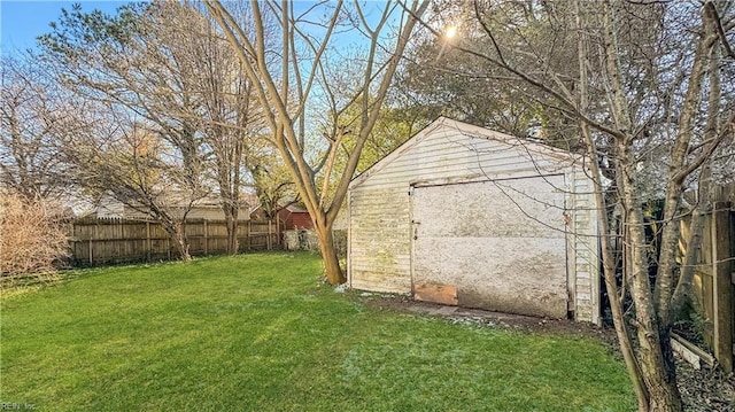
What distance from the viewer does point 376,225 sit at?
6566mm

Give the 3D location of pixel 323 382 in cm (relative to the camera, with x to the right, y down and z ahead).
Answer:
(-35, 142, 298)

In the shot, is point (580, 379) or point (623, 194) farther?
point (580, 379)

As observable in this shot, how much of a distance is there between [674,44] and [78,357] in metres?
5.67

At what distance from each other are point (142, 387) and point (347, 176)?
4.96 meters

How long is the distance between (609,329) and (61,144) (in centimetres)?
1279

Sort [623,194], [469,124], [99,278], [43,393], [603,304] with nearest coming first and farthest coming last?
1. [623,194]
2. [43,393]
3. [603,304]
4. [469,124]
5. [99,278]

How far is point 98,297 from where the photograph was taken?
633 centimetres

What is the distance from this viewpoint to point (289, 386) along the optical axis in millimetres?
2932

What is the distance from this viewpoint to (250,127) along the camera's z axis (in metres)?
12.4

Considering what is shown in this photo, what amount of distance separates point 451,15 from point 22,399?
5089mm

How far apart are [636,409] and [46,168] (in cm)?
1327

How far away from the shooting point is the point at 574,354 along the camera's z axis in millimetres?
3463

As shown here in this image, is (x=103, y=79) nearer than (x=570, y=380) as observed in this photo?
No

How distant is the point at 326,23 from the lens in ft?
23.6

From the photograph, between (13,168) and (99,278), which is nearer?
(99,278)

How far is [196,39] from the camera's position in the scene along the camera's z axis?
11766 mm

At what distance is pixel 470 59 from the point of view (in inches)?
215

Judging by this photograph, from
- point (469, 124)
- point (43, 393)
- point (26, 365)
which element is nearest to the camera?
point (43, 393)

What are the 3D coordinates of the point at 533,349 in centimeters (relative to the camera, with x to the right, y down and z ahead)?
(161, 139, 360)

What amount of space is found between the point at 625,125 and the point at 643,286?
2.25 feet

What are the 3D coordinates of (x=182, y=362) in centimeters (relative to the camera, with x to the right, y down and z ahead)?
(-172, 145, 344)

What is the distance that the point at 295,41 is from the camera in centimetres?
803
